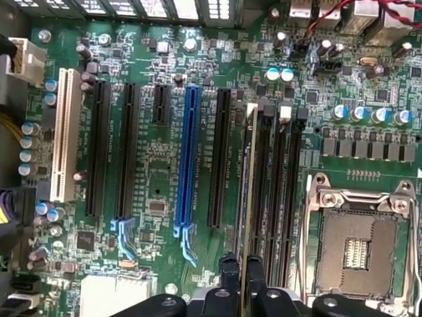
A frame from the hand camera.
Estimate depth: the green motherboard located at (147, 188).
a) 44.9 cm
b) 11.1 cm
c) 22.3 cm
c)
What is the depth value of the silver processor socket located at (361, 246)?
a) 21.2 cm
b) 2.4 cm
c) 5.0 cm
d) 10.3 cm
a)
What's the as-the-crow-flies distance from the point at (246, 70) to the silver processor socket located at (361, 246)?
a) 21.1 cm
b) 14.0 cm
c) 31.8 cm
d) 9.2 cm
b)
